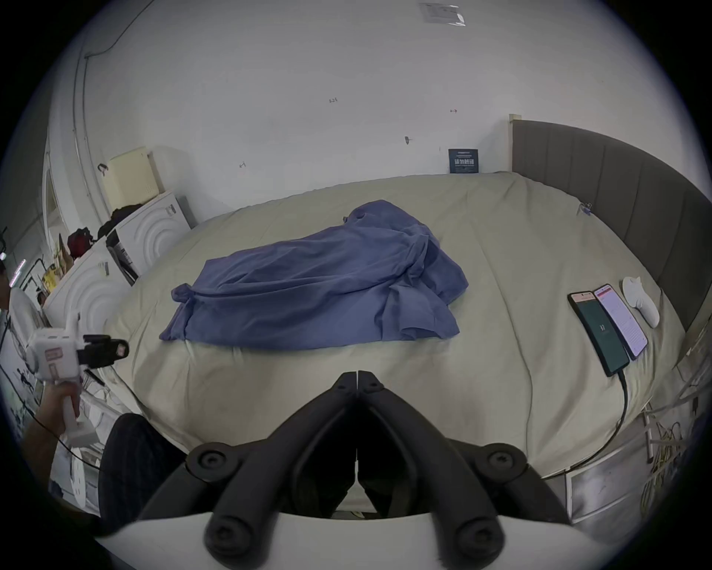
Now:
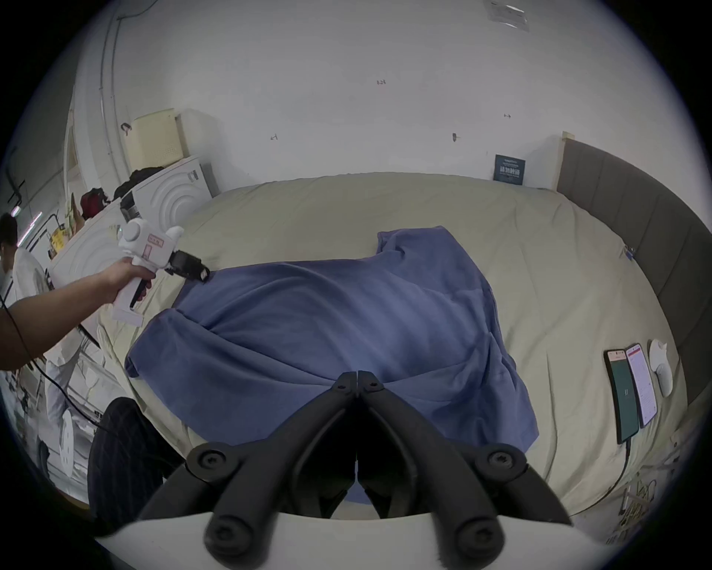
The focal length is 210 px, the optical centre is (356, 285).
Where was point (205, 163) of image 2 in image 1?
[180, 196]
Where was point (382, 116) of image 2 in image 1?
[338, 131]
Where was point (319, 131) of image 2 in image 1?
[283, 153]
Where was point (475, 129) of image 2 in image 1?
[425, 128]
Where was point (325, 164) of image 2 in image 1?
[292, 184]
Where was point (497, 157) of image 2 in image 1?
[450, 151]
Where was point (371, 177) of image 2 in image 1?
[335, 189]
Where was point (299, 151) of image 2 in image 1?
[267, 174]
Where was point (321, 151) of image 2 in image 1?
[287, 172]
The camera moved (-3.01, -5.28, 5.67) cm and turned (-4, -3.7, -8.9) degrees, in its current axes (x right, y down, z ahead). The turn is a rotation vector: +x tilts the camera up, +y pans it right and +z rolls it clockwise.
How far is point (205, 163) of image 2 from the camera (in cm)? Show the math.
In image 1: (180, 196)
Lens distortion: too large to triangulate
Estimated depth ≈ 116.3 cm
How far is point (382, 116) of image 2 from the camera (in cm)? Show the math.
In image 1: (338, 131)
Lens distortion: too large to triangulate
Estimated depth ≈ 80.8 cm
